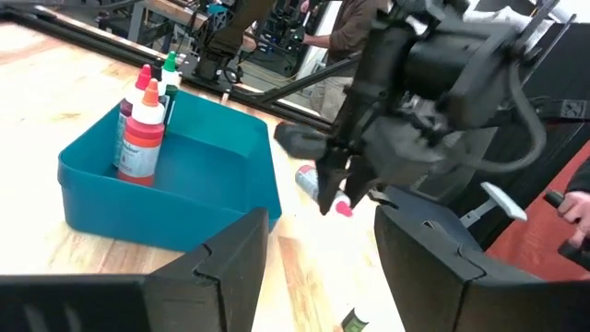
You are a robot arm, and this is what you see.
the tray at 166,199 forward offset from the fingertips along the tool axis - 12 cm
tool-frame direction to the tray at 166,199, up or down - down
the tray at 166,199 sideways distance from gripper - 12 cm left
